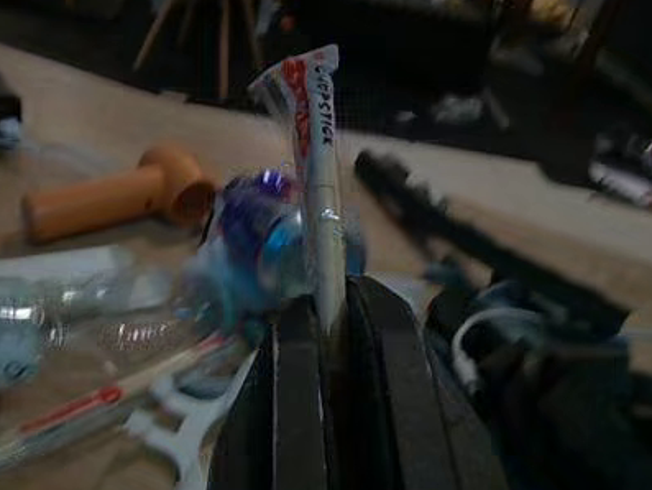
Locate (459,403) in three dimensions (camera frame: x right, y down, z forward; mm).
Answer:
(15, 18, 78)

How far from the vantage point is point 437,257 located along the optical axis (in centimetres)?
44.8

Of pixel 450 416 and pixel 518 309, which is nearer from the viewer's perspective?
pixel 450 416

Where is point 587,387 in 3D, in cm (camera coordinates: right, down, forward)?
(9.2, 5.0, 24.4)

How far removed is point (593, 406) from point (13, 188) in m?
0.346

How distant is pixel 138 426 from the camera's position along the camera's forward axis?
284 mm

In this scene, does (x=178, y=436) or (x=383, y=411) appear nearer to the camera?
(x=383, y=411)

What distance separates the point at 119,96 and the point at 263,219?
281 millimetres

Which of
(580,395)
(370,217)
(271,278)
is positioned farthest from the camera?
(370,217)

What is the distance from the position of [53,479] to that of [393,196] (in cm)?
30.3

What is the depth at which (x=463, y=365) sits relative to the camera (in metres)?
0.297

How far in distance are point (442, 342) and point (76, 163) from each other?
0.274m

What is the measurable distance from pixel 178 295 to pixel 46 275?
6.6 cm

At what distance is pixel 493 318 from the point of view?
34.9cm

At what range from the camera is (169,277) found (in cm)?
35.3

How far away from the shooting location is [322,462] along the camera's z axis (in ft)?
0.223

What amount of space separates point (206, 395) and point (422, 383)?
23.6 centimetres

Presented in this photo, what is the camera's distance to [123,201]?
38.3cm

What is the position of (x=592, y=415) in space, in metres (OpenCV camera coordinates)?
(0.091, 0.058, 0.237)

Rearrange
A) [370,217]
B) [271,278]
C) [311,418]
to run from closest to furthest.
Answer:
1. [311,418]
2. [271,278]
3. [370,217]

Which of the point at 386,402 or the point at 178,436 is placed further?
the point at 178,436

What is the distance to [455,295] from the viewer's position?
1.227 ft

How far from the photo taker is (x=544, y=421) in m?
0.245
